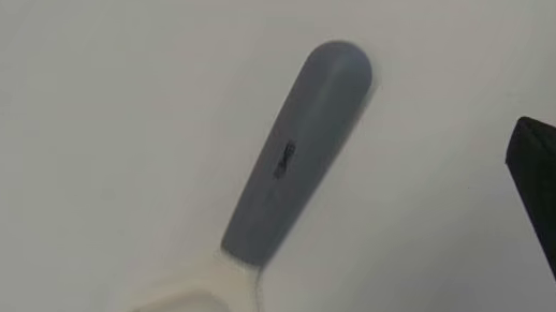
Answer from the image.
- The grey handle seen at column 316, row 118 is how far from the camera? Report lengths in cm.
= 23.4
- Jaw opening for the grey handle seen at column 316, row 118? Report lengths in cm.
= 2.3
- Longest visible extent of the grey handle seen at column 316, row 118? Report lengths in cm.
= 8.5
